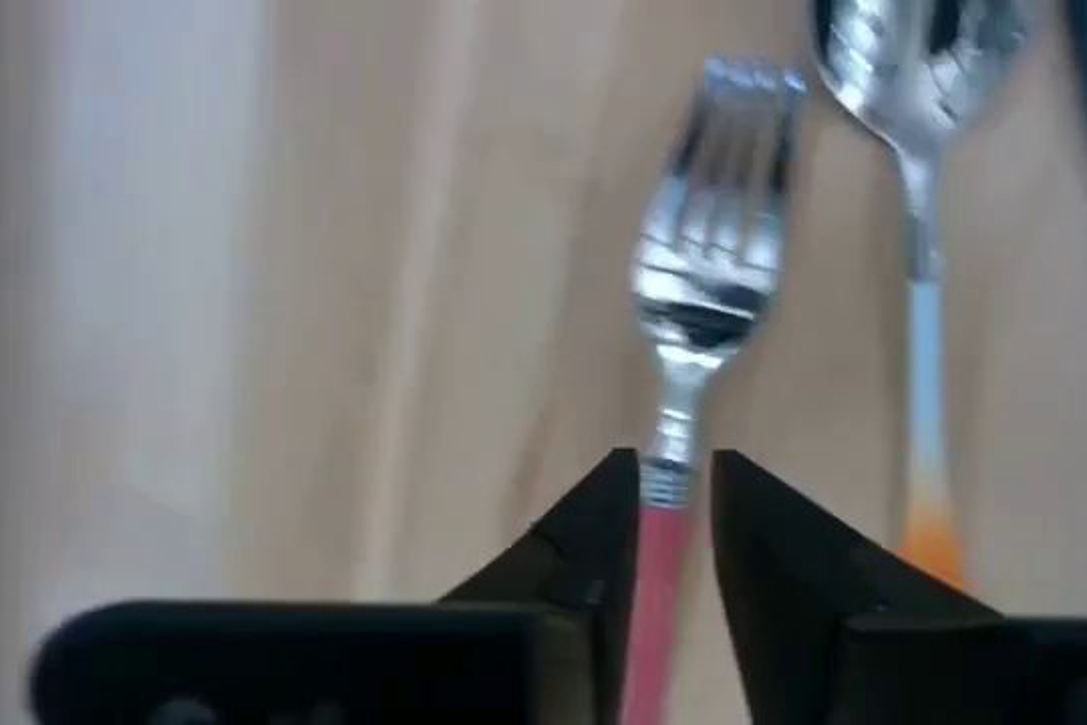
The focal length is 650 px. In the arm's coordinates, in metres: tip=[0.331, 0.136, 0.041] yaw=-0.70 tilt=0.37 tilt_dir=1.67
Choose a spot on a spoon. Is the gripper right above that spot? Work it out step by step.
Spoon: pixel (914, 87)
Spot straight below the gripper: (713, 425)
Offset right in the picture ≈ 0.043 m
Offset up in the picture ≈ 0.075 m
Picture right, in the arm's axes = (cos(yaw), sin(yaw)) = (cos(-0.70), sin(-0.70)) = (0.765, -0.644)
Picture up, in the arm's axes = (-sin(yaw), cos(yaw)) = (0.644, 0.765)
Move = offset right × picture right + offset up × picture up = 0.043 × (0.765, -0.644) + 0.075 × (0.644, 0.765) = (0.081, 0.030) m
Goal = tip + move = (0.331, 0.136) + (0.081, 0.030) = (0.412, 0.166) m
Length of the move = √(0.081² + 0.030²) = 0.086 m
Lined up (within 0.02 m)? 0.086 ≥ 0.02, so no
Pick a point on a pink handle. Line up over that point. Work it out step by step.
Pink handle: pixel (663, 522)
Spot straight below the gripper: (713, 425)
Offset right in the picture ≈ -0.011 m
Offset up in the picture ≈ -0.023 m
Picture right, in the arm's axes = (cos(yaw), sin(yaw)) = (cos(-0.70), sin(-0.70)) = (0.765, -0.644)
Picture up, in the arm's axes = (-sin(yaw), cos(yaw)) = (0.644, 0.765)
Move = offset right × picture right + offset up × picture up = -0.011 × (0.765, -0.644) + (-0.023) × (0.644, 0.765) = (-0.023, -0.011) m
Goal = tip + move = (0.331, 0.136) + (-0.023, -0.011) = (0.308, 0.125) m
Length of the move = √((-0.023)² + (-0.011)²) = 0.025 m
Lined up to begin with (within 0.02 m)? 0.025 ≥ 0.02, so no
